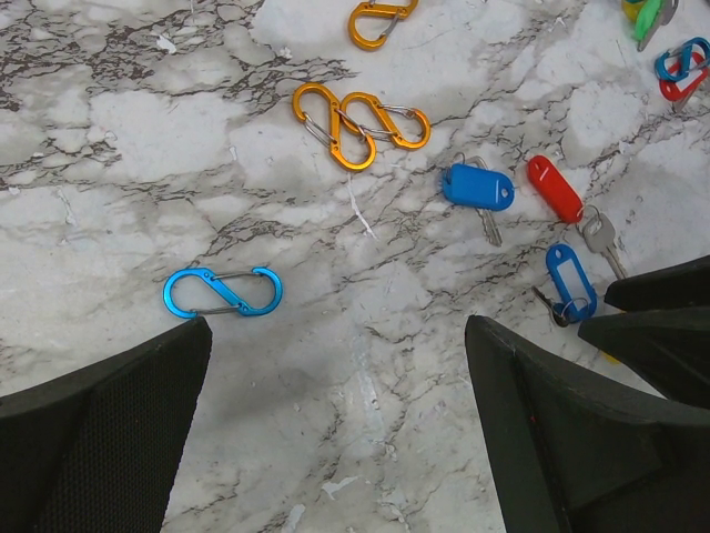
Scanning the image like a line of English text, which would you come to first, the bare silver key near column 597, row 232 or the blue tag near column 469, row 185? the blue tag
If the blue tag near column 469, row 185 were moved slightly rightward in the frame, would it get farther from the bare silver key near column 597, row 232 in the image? no
